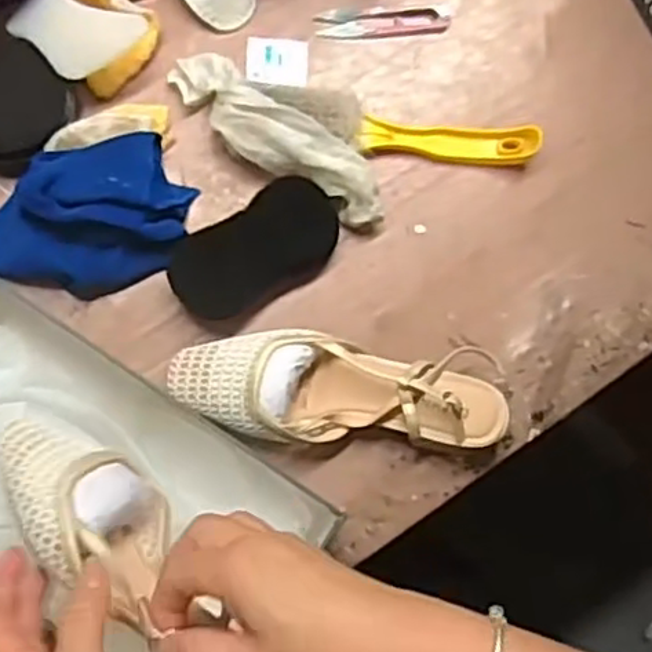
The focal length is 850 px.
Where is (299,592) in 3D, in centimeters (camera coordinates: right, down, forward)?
(-1.1, 11.0, 34.8)

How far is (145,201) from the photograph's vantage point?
59.2 cm

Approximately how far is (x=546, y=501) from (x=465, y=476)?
0.805 metres

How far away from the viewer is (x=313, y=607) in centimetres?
34.5

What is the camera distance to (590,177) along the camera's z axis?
67.0 centimetres

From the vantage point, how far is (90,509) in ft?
1.521

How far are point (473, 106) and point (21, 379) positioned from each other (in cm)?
39.0

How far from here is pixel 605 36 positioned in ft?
2.248

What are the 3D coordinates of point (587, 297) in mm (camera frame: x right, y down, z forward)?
(197, -21, 647)

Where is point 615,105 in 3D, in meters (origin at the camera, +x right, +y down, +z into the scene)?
(0.225, -0.172, 0.676)

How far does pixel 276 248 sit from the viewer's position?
0.624m

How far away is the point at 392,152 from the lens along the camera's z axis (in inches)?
25.94

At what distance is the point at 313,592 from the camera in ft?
1.146

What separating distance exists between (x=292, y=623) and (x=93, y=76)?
45.5 centimetres

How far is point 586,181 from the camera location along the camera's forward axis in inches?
26.34

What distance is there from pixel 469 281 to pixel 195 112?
0.794 feet
